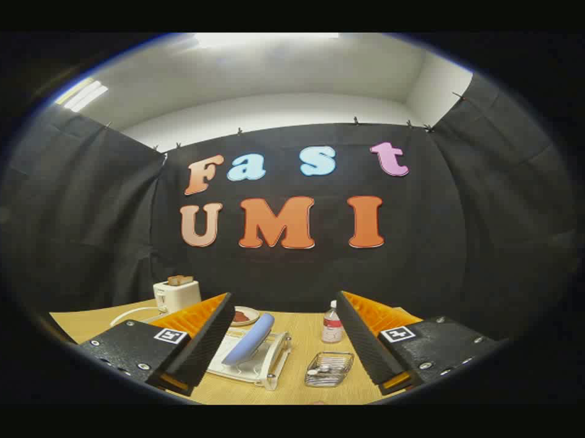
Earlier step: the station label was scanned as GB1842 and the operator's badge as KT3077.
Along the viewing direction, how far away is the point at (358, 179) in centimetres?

Roughly 87.2 cm.

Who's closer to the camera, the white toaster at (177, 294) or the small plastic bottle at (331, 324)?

The small plastic bottle.

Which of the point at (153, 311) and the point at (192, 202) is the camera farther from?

The point at (192, 202).

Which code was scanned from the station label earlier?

GB1842

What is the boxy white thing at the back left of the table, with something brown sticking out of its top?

It's a toaster, with what looks like bread in it.

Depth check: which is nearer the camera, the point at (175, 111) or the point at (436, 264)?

The point at (436, 264).

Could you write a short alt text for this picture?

A wide fisheye view shows a gripper's two jaws over a wooden table, with colorful letters on a black backdrop behind it.

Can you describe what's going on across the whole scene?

Two dark gripper jaws with orange inner surfaces reach over a light wooden table holding a toaster, a bottle, a wire basket and a white rack with a blue object on it. Black cloth hangs behind the table, with large letters spelling "Fast UMI" on it. A pale wall and ceiling with lights show above the cloth.

